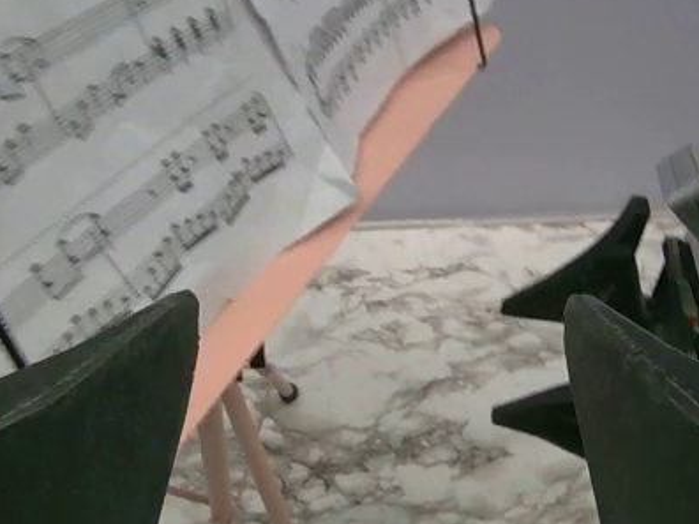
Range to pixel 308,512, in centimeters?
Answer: I'd say 66.8 cm.
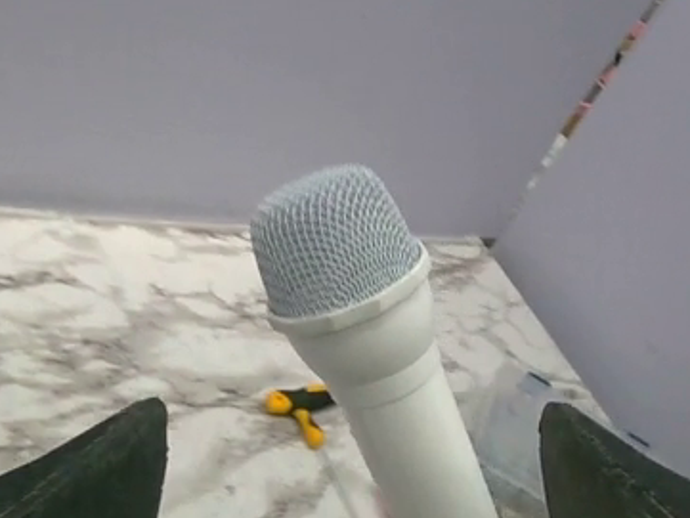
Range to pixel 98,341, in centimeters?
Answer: I'd say 58.7 cm.
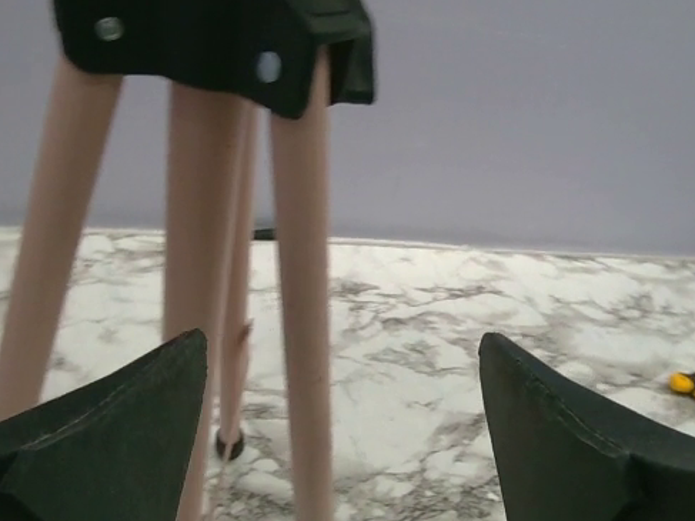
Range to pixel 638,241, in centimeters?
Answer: I'd say 75.1 cm.
